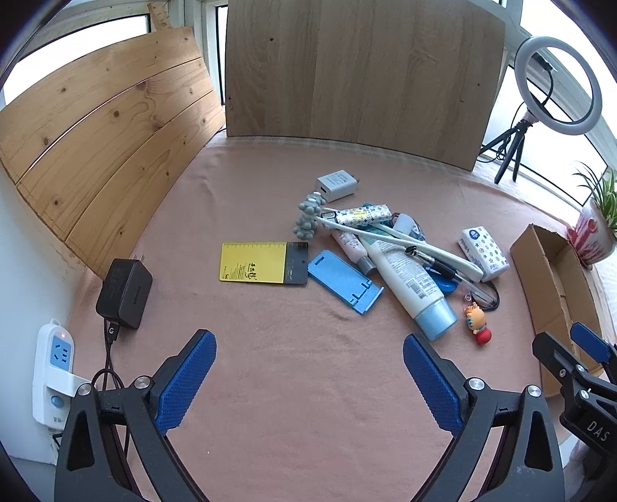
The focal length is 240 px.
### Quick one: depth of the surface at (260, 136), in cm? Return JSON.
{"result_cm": 44.9}

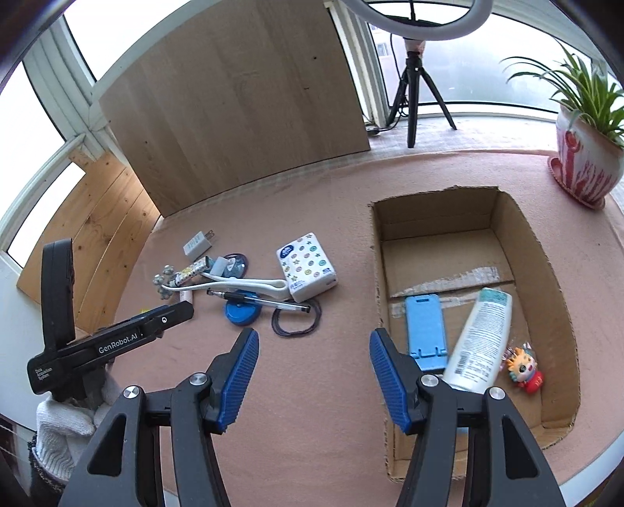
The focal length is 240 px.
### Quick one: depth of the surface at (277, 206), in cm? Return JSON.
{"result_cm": 39.9}

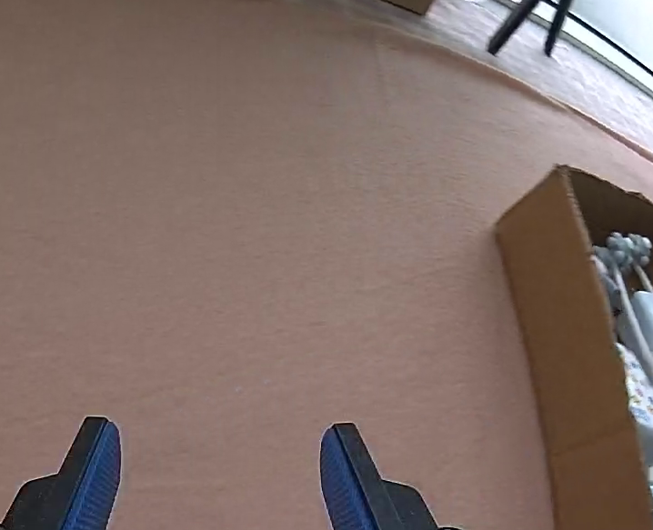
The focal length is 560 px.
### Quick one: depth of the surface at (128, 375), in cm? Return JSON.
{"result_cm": 19.8}

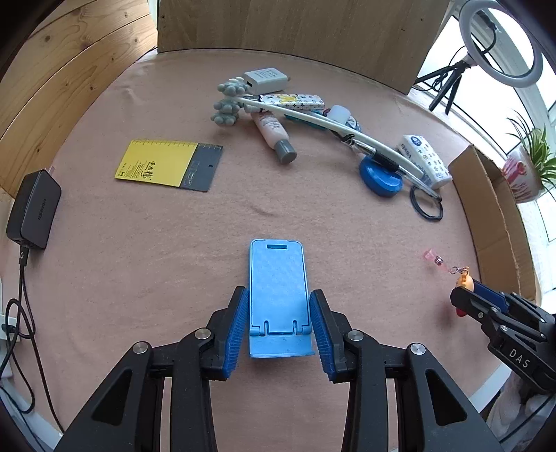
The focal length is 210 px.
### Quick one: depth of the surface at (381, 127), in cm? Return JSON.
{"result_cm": 25.0}

